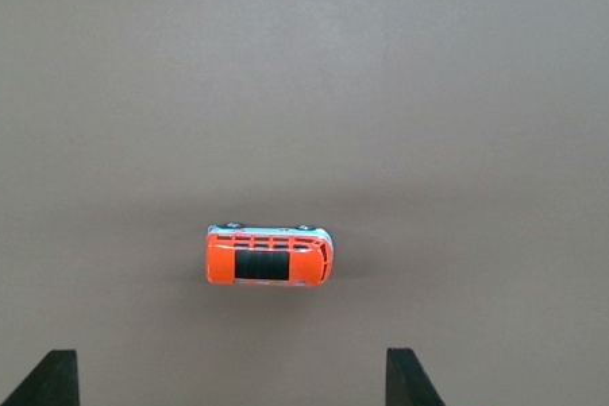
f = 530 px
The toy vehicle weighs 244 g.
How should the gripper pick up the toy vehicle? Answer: Close the jaws gently across its narrow width so it doesn't roll or slip on its wheels.
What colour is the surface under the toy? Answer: greyish brown
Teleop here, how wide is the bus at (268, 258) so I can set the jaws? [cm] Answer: 5.3
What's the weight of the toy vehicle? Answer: 244 g
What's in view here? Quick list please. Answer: a toy van or bus, two dark gripper fingertips, a plain surface
